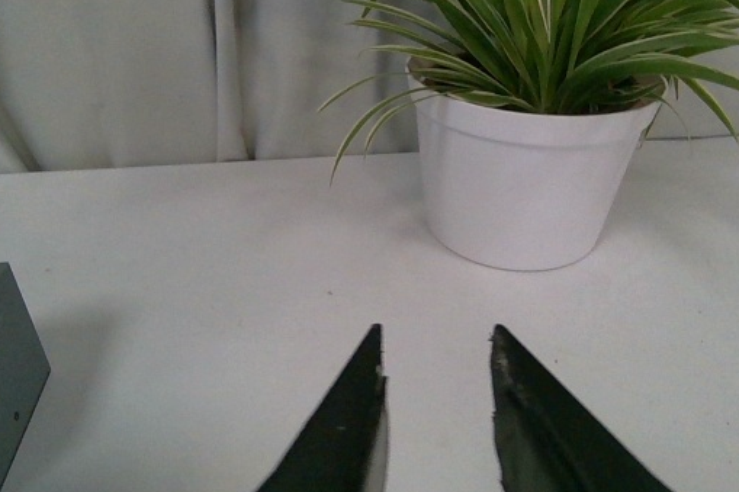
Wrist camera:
fingers to the white pot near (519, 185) forward along the tool axis = 0.263 m
the white pot horizontal offset from tool tip = right: 0.085 m
